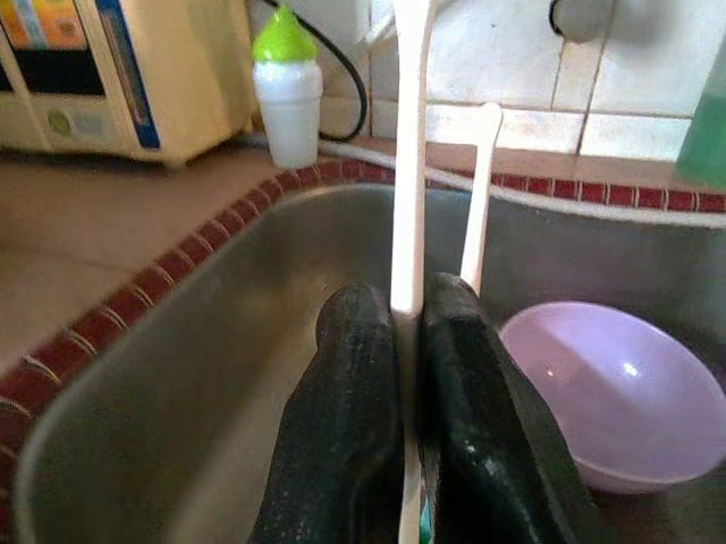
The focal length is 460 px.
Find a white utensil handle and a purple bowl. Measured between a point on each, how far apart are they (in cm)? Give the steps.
White utensil handle: pixel (408, 170), depth ~ 8.9 cm
Purple bowl: pixel (619, 391), depth ~ 32.5 cm
Offset across the image ~ 20.6 cm
Depth offset = 32.5 - 8.9 = 23.6 cm
Total distance = sqrt(offset across the image**2 + depth offset**2) = sqrt(20.6**2 + 23.6**2) = 31.3 cm
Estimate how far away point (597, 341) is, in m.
0.346
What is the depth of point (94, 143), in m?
0.352
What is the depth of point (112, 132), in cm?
34.1
